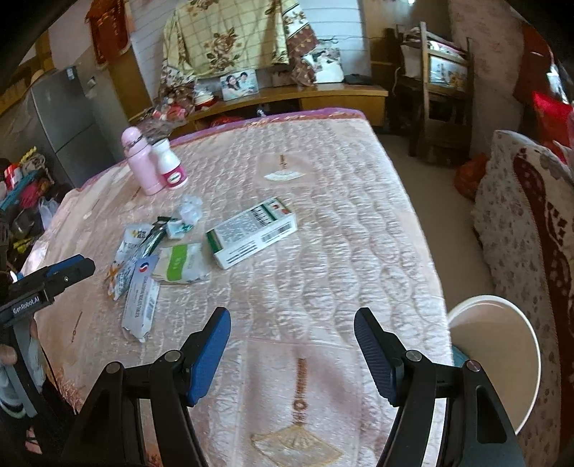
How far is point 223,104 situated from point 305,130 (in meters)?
1.10

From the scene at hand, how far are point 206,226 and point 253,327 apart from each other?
7.08 inches

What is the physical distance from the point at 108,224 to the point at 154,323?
1.177 feet

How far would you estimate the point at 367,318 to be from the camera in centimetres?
10.0

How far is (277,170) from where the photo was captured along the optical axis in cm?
37.8

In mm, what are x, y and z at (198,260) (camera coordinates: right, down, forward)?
(-108, 8, 249)

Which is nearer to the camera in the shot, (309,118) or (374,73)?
(309,118)

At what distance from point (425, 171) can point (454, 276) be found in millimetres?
711

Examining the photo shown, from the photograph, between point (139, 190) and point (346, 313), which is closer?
point (346, 313)

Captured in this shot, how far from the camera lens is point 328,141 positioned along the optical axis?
430mm

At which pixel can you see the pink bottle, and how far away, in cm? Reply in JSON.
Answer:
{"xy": [138, 161], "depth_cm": 35.5}

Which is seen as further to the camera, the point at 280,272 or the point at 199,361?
the point at 280,272

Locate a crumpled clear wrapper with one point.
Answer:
(189, 210)

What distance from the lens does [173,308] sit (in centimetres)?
23.1

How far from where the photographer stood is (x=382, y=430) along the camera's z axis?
123mm

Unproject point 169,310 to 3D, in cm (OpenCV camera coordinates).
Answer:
(-14.3, 6.7, 23.0)

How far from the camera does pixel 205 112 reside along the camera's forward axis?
3.817 ft

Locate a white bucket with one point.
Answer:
(502, 359)

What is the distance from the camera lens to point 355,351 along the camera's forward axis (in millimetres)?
174

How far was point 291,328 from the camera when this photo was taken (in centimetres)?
19.8

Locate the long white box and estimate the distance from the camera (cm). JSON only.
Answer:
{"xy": [140, 305], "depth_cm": 21.5}
